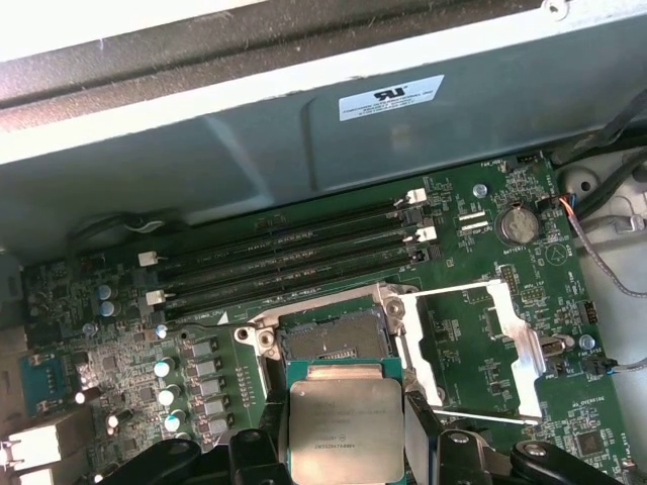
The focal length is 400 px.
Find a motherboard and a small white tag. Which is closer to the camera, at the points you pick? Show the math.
Motherboard: at (446, 272), depth ~ 22.0 cm
Small white tag: at (409, 93), depth ~ 11.6 cm
Compare the depths: 11.6 < 22.0
Closer: small white tag
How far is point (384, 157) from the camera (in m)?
0.181
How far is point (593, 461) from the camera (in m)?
0.212
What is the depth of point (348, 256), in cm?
21.8
